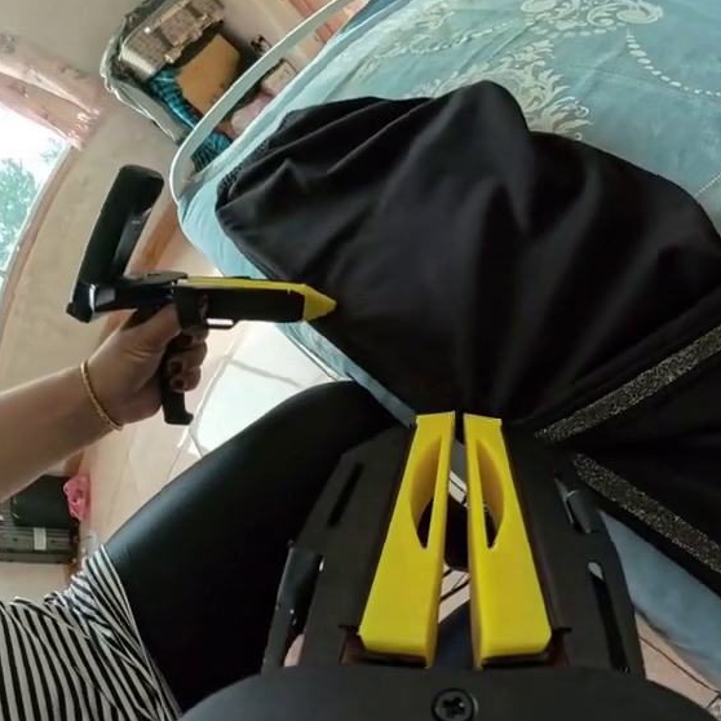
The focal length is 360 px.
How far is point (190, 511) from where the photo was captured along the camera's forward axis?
24.5cm

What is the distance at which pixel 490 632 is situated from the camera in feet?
0.160

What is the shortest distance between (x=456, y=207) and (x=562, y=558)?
0.256 m

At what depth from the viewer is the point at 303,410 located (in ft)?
0.925

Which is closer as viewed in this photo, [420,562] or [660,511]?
[420,562]

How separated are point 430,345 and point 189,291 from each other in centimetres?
16.2

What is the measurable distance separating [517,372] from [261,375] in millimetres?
1183

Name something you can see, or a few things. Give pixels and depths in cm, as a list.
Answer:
- pants [607, 314]: 16.2 cm

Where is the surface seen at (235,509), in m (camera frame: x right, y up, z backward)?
(-0.094, -0.101, -0.243)

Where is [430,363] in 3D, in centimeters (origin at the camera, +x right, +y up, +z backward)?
(4.3, -0.1, -22.1)

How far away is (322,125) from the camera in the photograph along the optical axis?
15.60 inches

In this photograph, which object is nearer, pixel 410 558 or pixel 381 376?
pixel 410 558

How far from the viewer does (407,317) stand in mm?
245

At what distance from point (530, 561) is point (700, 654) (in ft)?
0.574

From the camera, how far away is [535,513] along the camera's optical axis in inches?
2.78

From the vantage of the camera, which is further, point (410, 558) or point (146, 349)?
point (146, 349)

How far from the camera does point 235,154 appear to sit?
0.622m

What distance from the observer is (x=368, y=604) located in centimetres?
5.8
